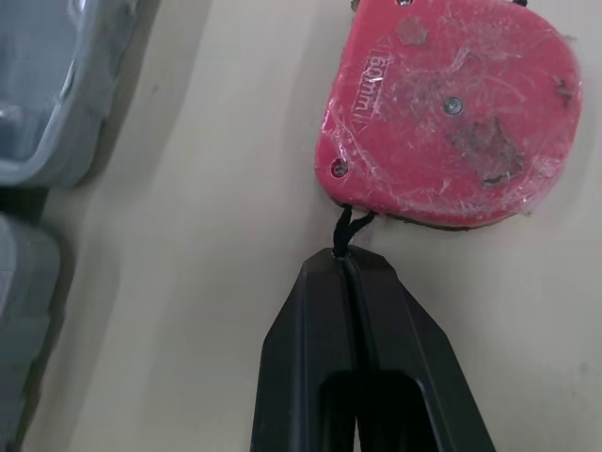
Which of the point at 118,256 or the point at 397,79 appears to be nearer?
the point at 397,79

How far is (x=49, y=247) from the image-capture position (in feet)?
0.36

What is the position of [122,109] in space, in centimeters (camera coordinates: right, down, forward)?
(-5.9, -3.8, 12.0)

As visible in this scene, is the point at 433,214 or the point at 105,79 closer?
the point at 433,214

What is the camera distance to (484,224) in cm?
9.1

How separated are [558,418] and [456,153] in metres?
0.07

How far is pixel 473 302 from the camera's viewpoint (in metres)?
0.10

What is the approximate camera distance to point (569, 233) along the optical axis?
94mm

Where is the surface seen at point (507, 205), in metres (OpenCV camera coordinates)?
(0.047, -0.005, 0.084)

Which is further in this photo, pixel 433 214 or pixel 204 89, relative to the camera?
pixel 204 89

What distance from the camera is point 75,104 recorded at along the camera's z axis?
10.0cm

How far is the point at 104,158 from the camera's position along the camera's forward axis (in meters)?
0.12

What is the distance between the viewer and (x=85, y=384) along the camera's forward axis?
0.11 metres

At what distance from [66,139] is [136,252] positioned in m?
0.04

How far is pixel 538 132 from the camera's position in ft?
0.28

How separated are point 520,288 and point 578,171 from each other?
34 mm

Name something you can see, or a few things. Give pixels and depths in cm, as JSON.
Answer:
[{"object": "red tape measure", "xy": [451, 112], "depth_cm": 8.6}]
